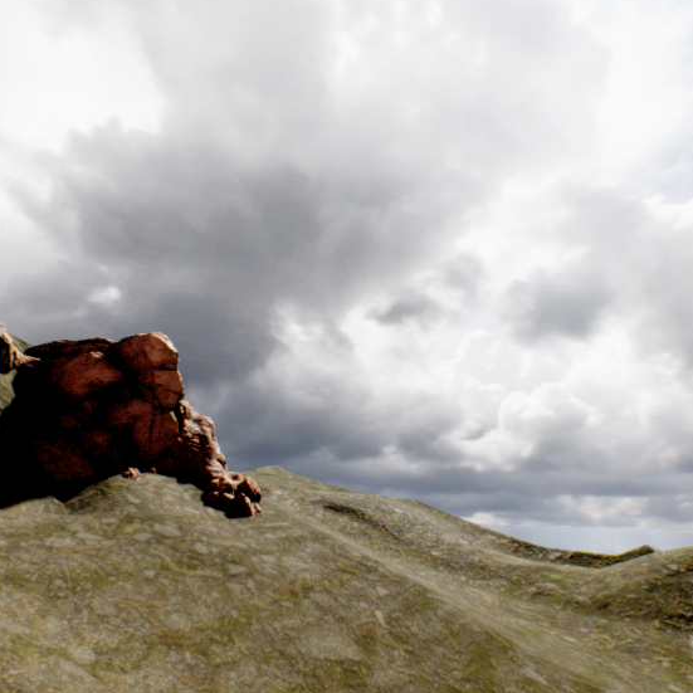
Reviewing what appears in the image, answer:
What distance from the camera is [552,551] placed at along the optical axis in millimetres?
52662

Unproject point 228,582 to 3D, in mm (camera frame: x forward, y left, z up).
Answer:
(15161, 4287, -8673)

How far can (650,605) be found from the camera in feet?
83.9

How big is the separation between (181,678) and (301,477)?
67.8 metres

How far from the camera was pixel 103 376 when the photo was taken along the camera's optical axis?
22.8 meters

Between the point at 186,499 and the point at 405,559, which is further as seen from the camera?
the point at 405,559

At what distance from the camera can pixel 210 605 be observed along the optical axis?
537 inches

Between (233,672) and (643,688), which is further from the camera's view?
(643,688)

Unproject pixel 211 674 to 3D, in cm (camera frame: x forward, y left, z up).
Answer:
(1092, 349, -860)

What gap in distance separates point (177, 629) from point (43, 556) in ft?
15.8

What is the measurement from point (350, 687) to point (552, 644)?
1358 centimetres

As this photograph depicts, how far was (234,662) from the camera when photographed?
11.6 metres

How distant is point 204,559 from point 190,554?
0.57 metres

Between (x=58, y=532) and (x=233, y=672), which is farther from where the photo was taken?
(x=58, y=532)

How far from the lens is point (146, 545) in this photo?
15723 mm

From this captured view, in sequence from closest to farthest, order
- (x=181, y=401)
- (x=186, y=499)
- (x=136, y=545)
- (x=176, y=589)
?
(x=176, y=589) → (x=136, y=545) → (x=186, y=499) → (x=181, y=401)

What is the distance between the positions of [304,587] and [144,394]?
14252 mm

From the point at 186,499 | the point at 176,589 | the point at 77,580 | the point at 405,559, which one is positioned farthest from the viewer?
the point at 405,559

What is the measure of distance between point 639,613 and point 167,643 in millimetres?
28557

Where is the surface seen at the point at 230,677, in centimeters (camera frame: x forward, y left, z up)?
(1105, 303, -877)

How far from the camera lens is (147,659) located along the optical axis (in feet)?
34.5

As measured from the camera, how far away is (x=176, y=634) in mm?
11879

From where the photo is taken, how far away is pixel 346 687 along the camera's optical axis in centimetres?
1190
